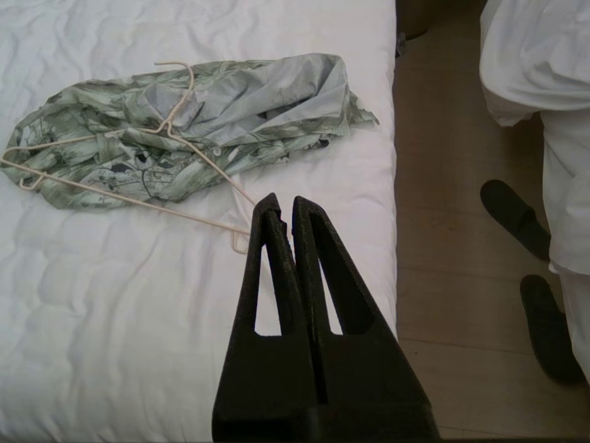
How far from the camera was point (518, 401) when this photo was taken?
3.570 ft

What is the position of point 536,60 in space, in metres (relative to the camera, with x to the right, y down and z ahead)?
(0.538, -0.359, 0.952)

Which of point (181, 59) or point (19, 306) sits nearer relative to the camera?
point (19, 306)

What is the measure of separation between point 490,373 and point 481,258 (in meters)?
0.323

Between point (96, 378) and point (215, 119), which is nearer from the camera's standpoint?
point (96, 378)

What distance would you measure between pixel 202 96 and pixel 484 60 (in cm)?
79.8

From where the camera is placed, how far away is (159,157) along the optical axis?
549 mm

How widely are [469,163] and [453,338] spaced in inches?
22.78

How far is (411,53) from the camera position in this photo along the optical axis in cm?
156.2

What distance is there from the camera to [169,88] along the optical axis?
0.566 metres

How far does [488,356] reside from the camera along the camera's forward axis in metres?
1.129

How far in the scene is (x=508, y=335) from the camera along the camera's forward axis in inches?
45.55

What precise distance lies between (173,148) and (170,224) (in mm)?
106

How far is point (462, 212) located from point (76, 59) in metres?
1.124

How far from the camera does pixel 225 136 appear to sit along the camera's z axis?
570 mm

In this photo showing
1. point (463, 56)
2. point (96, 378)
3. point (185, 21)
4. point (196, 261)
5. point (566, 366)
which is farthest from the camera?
point (463, 56)

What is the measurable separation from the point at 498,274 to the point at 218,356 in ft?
3.345

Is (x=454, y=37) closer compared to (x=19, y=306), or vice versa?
(x=19, y=306)

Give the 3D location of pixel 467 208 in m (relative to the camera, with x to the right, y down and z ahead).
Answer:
(0.531, -0.041, 1.308)

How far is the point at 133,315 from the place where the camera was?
474mm

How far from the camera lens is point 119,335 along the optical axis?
0.462 metres

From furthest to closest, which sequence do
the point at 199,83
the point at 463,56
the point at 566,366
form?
the point at 463,56, the point at 566,366, the point at 199,83

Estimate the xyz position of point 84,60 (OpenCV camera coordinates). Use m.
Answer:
(-0.354, -0.271, 0.652)
